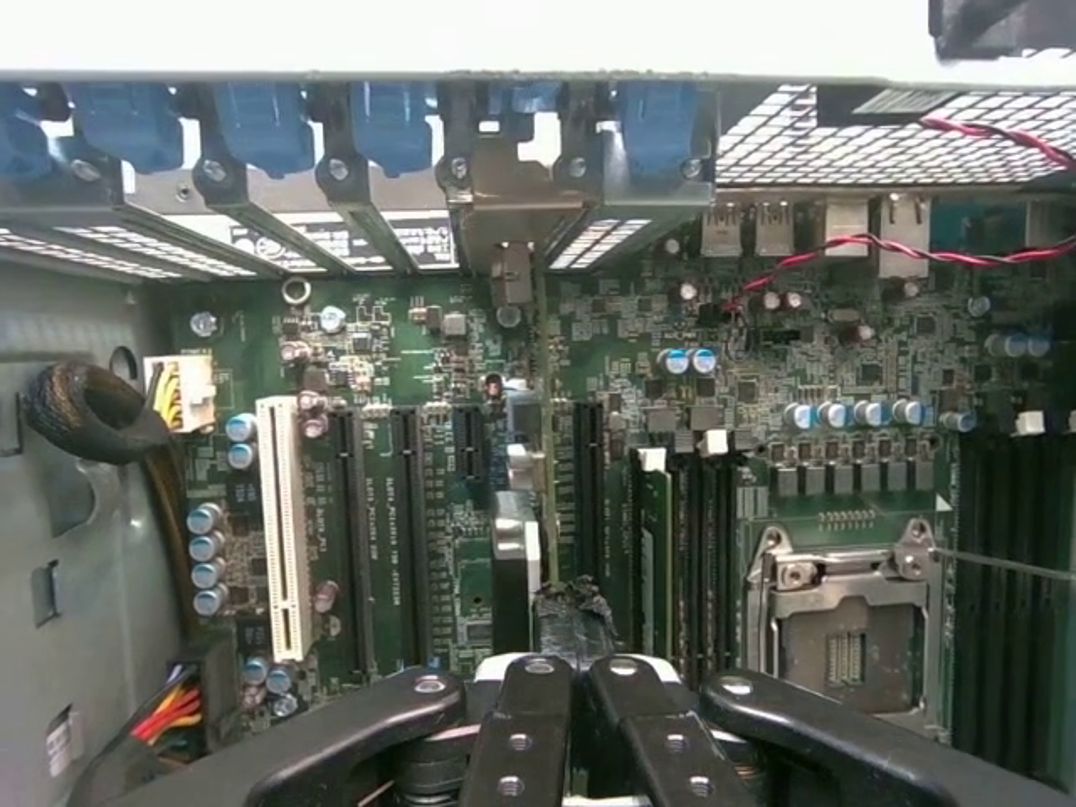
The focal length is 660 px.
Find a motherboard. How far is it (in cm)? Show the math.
Pixel: (427, 454)
Opposite edges: (188, 472), (967, 481)
Apparent size = sqrt((967 - 188)^2 + (481 - 472)^2) = 779 px
Actual size: about 27.7 cm
Distance from the camera = focal length * actual size / apparent size = 660 * 27.7 / 779 = 23.5 cm
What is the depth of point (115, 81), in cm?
7.4
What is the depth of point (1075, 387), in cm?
24.1
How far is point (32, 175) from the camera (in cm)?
10.5
